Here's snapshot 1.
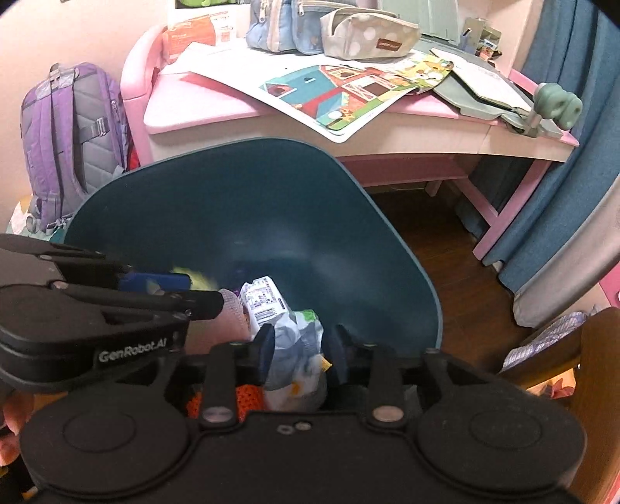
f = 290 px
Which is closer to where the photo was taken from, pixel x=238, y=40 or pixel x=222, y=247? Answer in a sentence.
Of pixel x=238, y=40 and pixel x=222, y=247, the one in front from the camera's view is pixel x=222, y=247.
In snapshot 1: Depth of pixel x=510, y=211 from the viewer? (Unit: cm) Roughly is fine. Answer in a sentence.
The z-distance from the camera to pixel x=510, y=211 is 91 cm.
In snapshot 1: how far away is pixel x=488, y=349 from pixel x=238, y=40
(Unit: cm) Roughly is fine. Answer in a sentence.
Pixel x=488, y=349 lies at a distance from pixel x=238, y=40 of about 120 cm.
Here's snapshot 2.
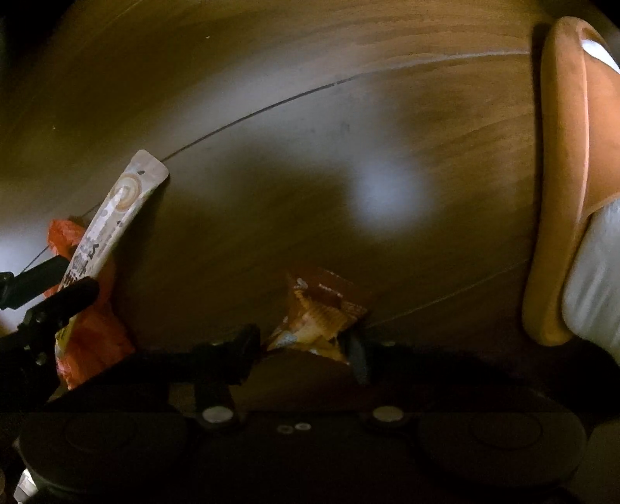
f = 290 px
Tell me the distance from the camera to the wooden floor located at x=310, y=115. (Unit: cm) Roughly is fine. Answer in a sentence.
The camera depth at the wooden floor located at x=310, y=115 is 14 cm.
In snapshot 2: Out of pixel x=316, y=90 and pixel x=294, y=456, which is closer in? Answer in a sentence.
Checking pixel x=316, y=90 against pixel x=294, y=456, the one with less depth is pixel x=294, y=456.
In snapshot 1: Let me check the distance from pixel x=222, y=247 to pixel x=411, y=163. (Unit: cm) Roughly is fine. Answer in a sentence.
The Euclidean distance from pixel x=222, y=247 to pixel x=411, y=163 measures 104 cm.
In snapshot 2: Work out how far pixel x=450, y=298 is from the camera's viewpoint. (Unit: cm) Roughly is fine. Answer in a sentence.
Pixel x=450, y=298 sits 17 cm from the camera.
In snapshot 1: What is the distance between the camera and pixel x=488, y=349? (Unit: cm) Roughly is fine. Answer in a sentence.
Measured from the camera, pixel x=488, y=349 is 90 cm away.
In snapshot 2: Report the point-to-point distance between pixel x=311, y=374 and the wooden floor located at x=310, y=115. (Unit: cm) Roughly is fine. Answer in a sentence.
Measured point to point, pixel x=311, y=374 and the wooden floor located at x=310, y=115 are 16 cm apart.
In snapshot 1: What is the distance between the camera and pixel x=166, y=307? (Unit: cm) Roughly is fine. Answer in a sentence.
The distance between the lens and pixel x=166, y=307 is 12 cm.
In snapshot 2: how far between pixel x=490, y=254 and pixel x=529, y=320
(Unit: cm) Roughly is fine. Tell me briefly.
Straight-line distance, pixel x=490, y=254 to pixel x=529, y=320: 6 cm.
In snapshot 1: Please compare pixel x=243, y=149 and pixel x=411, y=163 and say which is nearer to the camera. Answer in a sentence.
Between pixel x=243, y=149 and pixel x=411, y=163, the one closer to the camera is pixel x=243, y=149.
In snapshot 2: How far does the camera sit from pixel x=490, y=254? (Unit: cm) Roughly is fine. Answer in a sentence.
The z-distance from the camera to pixel x=490, y=254 is 16 cm.
